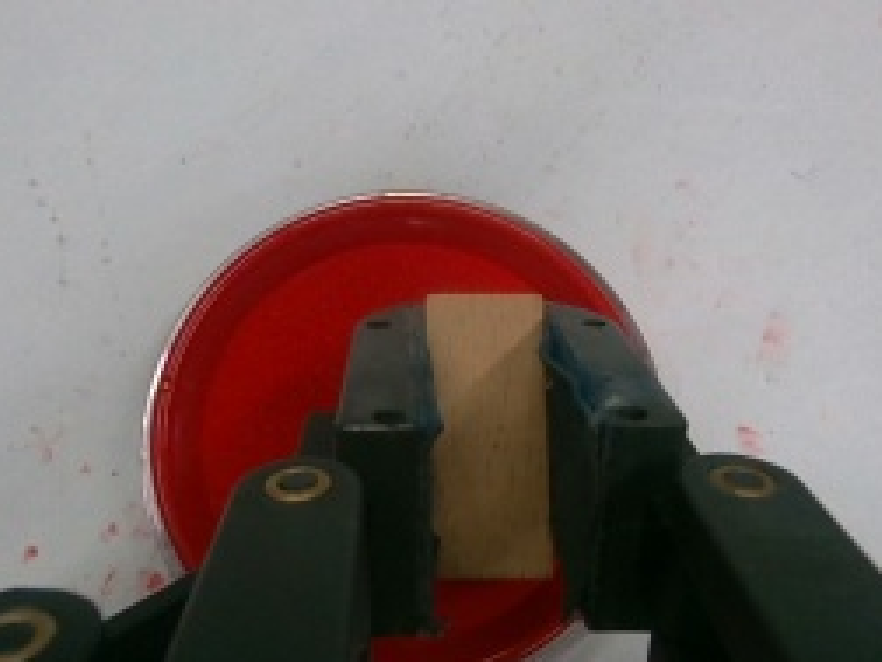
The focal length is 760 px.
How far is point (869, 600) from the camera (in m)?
0.062
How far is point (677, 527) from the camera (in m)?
0.080
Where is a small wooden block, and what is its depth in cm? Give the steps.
Location: (484, 327)
Edge pixels: (484, 297), (495, 577)
Apparent size = √((495 − 484)² + (577 − 297)²) = 280 px
True size ≈ 3.8 cm
Distance from the camera = focal length × true size ÷ apparent size = 760 × 3.8 ÷ 280 = 10.3 cm
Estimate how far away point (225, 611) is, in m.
0.061
